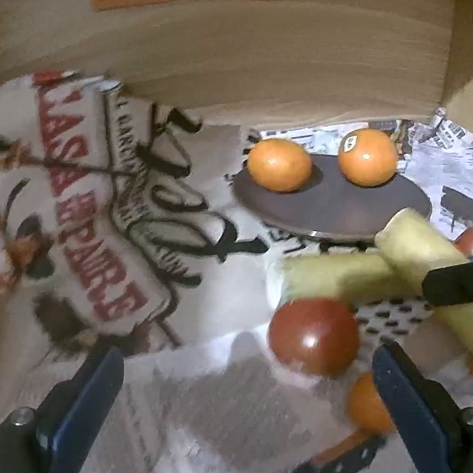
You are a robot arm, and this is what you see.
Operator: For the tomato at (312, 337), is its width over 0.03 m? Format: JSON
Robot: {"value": true}
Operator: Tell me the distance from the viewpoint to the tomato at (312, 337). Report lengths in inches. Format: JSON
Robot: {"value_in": 6.5}
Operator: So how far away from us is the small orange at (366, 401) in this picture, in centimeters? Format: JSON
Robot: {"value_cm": 14.7}
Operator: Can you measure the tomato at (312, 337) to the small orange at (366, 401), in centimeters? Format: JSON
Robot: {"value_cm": 4.3}
